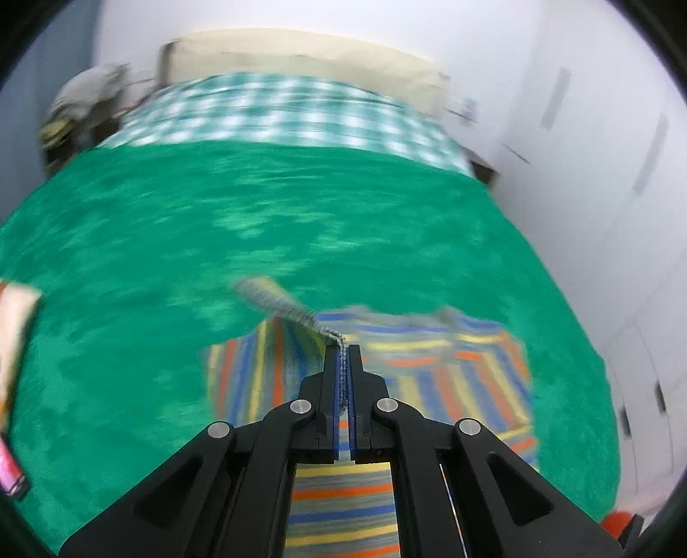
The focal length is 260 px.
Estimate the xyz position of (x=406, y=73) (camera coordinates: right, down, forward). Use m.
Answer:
(0.364, -1.154, 1.071)

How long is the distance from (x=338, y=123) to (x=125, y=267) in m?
0.972

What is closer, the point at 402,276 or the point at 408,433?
the point at 408,433

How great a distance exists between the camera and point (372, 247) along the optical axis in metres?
0.482

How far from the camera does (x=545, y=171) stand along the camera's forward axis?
113.1 cm

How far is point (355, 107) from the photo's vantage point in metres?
1.023

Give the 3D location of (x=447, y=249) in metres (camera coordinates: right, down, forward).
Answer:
(0.233, -0.077, 0.535)

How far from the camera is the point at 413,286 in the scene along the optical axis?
431 mm

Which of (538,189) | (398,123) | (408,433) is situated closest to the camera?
(408,433)

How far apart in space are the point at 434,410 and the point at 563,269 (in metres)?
1.341

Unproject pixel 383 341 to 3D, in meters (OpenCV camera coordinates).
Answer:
(0.059, 0.077, 0.350)

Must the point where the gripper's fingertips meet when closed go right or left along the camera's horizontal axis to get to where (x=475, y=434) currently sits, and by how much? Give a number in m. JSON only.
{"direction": "right", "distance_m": 0.037}

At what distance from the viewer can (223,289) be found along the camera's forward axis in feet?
1.151

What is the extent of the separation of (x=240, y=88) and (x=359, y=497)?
1471 millimetres

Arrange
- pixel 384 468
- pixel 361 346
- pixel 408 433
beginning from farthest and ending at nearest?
pixel 361 346 > pixel 384 468 > pixel 408 433

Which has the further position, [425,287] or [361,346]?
[425,287]

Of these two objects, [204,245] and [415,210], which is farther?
[415,210]

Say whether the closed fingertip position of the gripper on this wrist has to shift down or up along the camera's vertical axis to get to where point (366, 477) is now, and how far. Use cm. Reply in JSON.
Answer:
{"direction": "down", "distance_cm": 17.2}

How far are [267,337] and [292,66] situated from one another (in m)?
1.373

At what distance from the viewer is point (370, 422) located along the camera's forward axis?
0.071 m

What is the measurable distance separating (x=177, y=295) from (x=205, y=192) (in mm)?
296

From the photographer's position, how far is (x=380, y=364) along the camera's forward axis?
1.074 feet

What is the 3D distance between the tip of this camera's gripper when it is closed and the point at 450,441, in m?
0.077

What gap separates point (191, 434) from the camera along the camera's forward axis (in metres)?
0.217

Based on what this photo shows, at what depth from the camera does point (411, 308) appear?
0.399 m

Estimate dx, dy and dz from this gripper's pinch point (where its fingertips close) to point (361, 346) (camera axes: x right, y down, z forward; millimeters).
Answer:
(29, 46, 208)

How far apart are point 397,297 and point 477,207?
1.825 ft
